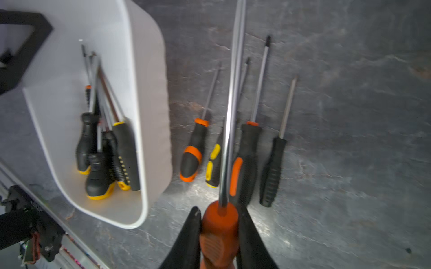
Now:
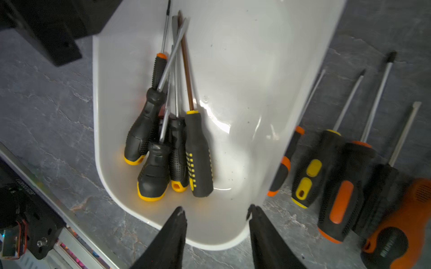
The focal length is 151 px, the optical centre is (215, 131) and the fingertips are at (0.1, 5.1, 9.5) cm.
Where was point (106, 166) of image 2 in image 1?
[62, 178]
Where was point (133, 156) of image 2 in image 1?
[83, 167]
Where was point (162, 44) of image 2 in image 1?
[88, 78]
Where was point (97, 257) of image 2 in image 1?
[88, 256]
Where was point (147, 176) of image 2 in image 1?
[90, 180]
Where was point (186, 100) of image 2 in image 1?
[111, 116]
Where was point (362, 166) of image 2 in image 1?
[247, 142]
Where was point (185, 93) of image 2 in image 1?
[109, 110]
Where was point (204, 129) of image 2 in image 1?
[132, 135]
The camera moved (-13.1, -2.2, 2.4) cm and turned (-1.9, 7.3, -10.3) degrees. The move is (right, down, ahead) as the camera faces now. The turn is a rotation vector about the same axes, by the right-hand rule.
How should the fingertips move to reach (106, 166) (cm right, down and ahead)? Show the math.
Match in image 1: (62, 178)
Lens distortion: small
Corrected for the turn = (62, 178) rotated by (1.9, -7.3, 10.3) degrees = (12, 146)
Shift in x = 12 - 106 = -94 px
Pixels from centre = 12 - 215 = -203 px
Depth = (focal length * move right - pixels from centre * move ahead) / shift = (151 * (-13.1) - (-203) * 2.4) / (-94) = (-1978.1 - (-487.2)) / (-94) = -1490.9 / (-94) = 15.9 cm
Right of the camera ~ -11.6 cm
Down from the camera ~ 3.4 cm
From the fingertips = (right, down, depth) - fingertips = (-11.6, 3.4, 15.9) - (0.1, 5.1, 9.5) = (-11.7, -1.7, 6.4) cm
Between the fingers? no
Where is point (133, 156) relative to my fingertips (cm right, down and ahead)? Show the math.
Match in image 1: (83, 167)
Lens distortion: small
Corrected for the turn = (83, 167) rotated by (1.9, -7.3, 10.3) degrees = (41, 137)
Shift in x = 41 - 133 = -92 px
Pixels from centre = 41 - 215 = -174 px
Depth = (focal length * move right - pixels from centre * move ahead) / shift = (151 * (-13.1) - (-174) * 2.4) / (-92) = (-1978.1 - (-417.6)) / (-92) = -1560.5 / (-92) = 17.0 cm
Right of the camera = (x - centre x) * depth / focal length = (133 - 215) * 17.0 / 151 = -9.2 cm
Down from the camera = (y - centre y) * depth / focal length = (156 - 131) * 17.0 / 151 = 2.8 cm
From the fingertips = (right, down, depth) - fingertips = (-9.2, 2.8, 17.0) - (0.1, 5.1, 9.5) = (-9.3, -2.3, 7.5) cm
Between the fingers? no
